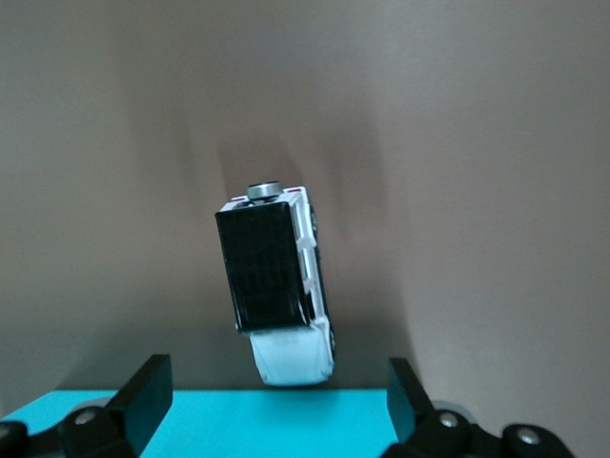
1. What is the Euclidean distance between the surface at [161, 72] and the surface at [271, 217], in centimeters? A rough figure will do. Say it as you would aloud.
thirteen centimetres
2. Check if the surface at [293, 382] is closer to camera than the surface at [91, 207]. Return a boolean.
true
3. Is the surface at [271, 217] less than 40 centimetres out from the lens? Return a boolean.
true
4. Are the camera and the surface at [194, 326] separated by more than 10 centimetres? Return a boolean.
true
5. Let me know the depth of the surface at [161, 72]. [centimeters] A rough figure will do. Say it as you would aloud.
twenty-two centimetres
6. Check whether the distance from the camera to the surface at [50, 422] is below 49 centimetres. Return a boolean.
true
